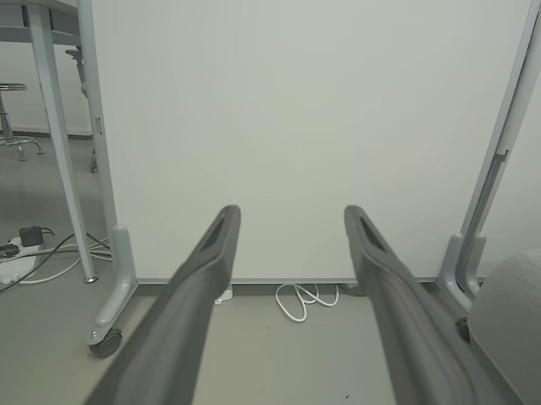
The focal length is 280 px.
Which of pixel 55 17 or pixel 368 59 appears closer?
pixel 368 59

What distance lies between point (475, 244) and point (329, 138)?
592 millimetres

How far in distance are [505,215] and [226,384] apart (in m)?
0.902

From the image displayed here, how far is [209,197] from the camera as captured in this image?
0.726 metres

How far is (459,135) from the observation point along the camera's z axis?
663 mm

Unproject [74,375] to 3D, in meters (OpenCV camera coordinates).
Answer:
(-0.426, 0.378, 0.634)

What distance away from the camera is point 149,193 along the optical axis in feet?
2.368

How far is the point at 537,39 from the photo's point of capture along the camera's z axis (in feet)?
1.859

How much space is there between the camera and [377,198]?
0.733 metres

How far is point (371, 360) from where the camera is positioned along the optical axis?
2.201ft

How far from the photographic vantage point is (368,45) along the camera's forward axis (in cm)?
58.2

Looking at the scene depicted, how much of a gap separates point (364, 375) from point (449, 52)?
2.598ft

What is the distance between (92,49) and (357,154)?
0.633m

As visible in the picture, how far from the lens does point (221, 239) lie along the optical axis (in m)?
0.088

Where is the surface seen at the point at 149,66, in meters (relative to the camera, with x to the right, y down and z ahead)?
(-0.259, -0.294, 0.605)

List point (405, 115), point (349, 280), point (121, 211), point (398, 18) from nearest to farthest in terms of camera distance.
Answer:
point (398, 18) < point (405, 115) < point (121, 211) < point (349, 280)

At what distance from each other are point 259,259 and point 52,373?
1.714 ft

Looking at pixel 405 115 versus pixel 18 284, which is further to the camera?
pixel 18 284

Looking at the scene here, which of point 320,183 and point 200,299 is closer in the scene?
point 200,299

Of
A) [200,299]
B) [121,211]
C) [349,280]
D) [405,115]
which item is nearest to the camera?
[200,299]

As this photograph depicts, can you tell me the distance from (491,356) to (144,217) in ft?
2.840

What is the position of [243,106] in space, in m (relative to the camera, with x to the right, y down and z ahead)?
(-0.060, -0.222, 0.637)

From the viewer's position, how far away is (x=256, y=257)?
2.630 ft
